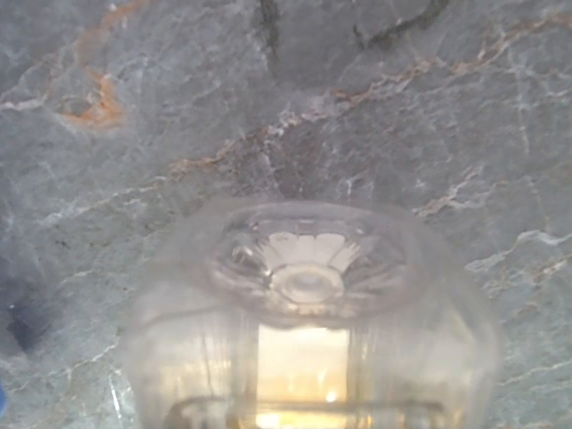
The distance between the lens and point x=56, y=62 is 3.9 inches.
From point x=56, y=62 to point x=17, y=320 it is 3.3 inches.
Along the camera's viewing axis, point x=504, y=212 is 3.9 inches out.
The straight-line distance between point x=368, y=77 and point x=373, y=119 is 0.4 inches.
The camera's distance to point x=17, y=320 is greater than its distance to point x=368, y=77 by 1.0 inches.
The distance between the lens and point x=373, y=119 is 3.8 inches.
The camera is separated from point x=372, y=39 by 3.6 inches.
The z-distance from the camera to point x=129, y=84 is 3.9 inches.
